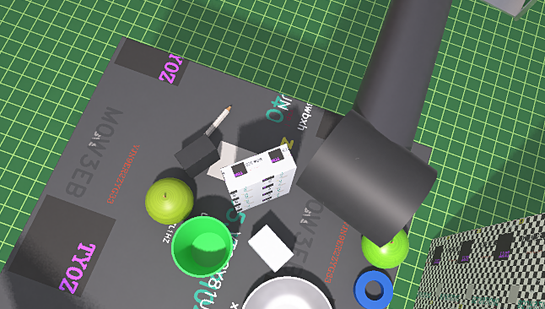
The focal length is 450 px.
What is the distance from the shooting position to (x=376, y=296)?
73.3 centimetres

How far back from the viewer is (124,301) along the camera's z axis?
72.4 cm

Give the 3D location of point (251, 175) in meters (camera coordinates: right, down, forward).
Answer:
(-0.027, 0.027, 0.594)

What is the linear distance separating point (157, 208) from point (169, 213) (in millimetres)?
20

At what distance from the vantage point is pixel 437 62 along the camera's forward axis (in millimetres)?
1753

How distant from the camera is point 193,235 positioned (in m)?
0.73

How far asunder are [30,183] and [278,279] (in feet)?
4.00

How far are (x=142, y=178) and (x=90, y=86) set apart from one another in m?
1.05

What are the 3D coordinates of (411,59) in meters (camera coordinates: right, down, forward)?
(0.151, -0.103, 0.485)

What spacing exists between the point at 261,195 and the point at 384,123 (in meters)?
0.30

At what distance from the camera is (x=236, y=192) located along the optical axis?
604 millimetres

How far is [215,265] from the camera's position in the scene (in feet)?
2.42

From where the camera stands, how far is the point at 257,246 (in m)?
0.69

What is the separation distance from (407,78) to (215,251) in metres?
0.43

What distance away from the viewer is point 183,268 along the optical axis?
0.66m

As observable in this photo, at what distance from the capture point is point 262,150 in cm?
79.6

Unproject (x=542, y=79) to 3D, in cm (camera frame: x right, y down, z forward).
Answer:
(107.4, -29.8, 174.4)
